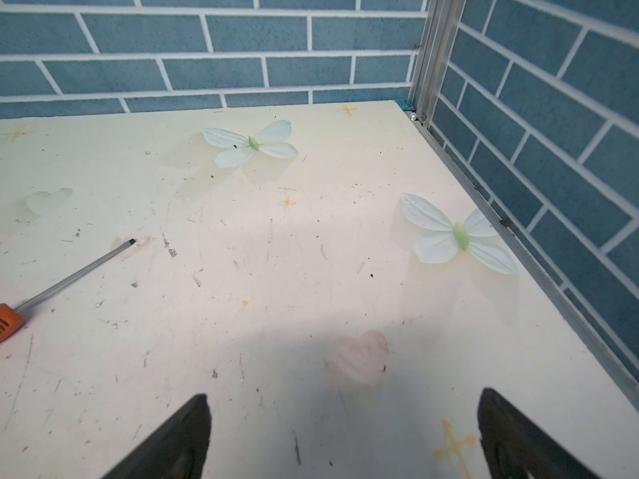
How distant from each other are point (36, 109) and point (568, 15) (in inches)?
23.27

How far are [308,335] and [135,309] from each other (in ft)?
0.397

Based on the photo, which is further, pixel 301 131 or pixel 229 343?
pixel 301 131

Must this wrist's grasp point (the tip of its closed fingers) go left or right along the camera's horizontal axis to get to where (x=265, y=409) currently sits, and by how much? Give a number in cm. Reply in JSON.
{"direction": "left", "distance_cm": 3.5}

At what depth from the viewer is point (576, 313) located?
0.806 ft

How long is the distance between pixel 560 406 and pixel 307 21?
1.437ft

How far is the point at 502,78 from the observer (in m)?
0.296

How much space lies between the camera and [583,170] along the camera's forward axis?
0.225 meters

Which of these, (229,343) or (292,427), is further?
(229,343)

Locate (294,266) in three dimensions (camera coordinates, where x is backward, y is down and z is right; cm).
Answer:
(-21.7, 2.1, -1.9)

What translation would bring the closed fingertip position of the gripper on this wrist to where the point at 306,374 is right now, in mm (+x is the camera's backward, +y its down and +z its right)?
(-73, 26, -13)

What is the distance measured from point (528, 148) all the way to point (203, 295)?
13.45 inches

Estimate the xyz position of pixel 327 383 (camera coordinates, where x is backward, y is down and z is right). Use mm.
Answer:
(-163, 82, 5)

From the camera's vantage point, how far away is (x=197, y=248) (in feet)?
0.749

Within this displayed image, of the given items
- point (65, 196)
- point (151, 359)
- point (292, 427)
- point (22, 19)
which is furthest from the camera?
point (22, 19)

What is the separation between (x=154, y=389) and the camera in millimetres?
161

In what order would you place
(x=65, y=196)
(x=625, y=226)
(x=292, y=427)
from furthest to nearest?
(x=65, y=196) → (x=625, y=226) → (x=292, y=427)

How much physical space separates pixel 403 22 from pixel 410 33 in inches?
0.71

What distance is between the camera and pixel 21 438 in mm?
147

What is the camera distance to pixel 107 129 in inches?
13.32

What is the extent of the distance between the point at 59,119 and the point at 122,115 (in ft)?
0.226

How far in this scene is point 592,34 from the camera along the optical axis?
206mm

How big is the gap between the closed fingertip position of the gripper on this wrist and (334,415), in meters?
0.072

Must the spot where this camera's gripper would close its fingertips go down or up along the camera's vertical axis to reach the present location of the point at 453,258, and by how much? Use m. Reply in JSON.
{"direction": "up", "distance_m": 0.037}

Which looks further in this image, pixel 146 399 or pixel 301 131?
pixel 301 131

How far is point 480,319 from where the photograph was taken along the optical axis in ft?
0.624

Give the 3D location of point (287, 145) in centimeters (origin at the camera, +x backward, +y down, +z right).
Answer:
(-33.0, -10.5, -3.6)
